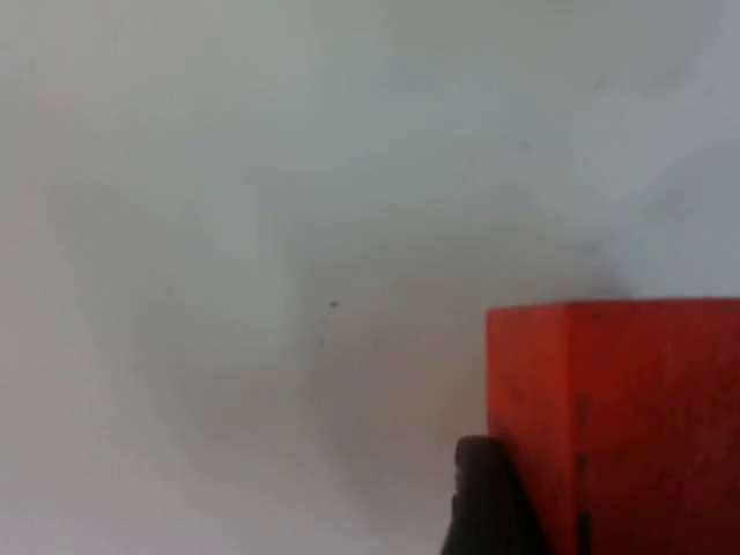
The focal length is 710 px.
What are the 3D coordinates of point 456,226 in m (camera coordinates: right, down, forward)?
(0.017, -0.013, 0.147)

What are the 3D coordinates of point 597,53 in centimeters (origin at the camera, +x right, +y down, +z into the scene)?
(4.8, -5.1, 15.5)

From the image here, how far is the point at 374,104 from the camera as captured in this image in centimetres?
14.4

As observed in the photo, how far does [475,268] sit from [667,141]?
0.053 m

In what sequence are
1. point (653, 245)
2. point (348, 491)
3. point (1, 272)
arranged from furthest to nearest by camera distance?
point (653, 245), point (1, 272), point (348, 491)

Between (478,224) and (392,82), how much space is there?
3.4 cm

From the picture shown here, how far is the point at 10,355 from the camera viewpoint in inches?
5.06

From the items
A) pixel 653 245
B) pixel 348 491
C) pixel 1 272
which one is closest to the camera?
pixel 348 491

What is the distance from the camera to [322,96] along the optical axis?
0.142 m

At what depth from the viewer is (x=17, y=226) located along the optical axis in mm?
129

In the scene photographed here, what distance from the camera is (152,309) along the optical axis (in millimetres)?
134

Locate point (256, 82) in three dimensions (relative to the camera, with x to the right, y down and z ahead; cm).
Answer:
(-2.3, -4.1, 13.9)

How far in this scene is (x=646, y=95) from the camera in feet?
0.518

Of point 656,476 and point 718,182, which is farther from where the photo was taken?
point 718,182

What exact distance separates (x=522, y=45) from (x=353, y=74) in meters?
0.038

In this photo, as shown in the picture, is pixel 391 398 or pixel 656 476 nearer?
pixel 656 476

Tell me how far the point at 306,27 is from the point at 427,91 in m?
0.027

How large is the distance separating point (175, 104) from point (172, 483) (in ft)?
0.235

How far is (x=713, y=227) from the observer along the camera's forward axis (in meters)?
0.160

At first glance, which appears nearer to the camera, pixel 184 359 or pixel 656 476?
pixel 656 476

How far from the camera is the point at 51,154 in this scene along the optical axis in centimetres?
13.1

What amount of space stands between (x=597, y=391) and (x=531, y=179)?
0.062 meters

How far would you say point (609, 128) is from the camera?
156 millimetres
